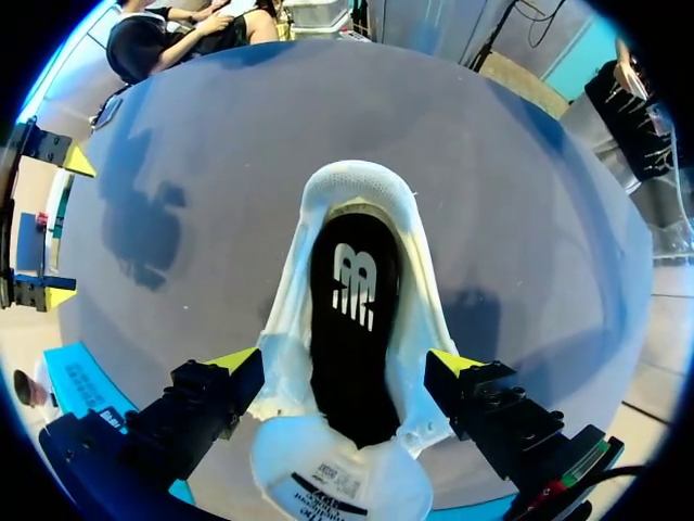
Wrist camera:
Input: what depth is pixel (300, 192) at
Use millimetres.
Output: About 202 millimetres.
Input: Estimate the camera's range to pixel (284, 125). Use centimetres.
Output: About 20.6 centimetres.
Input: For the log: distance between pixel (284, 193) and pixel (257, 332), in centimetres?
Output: About 13.4 centimetres.
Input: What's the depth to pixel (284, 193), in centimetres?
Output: About 20.3 centimetres.
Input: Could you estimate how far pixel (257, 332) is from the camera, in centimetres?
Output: About 20.0 centimetres.
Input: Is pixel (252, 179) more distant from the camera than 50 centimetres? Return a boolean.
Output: False
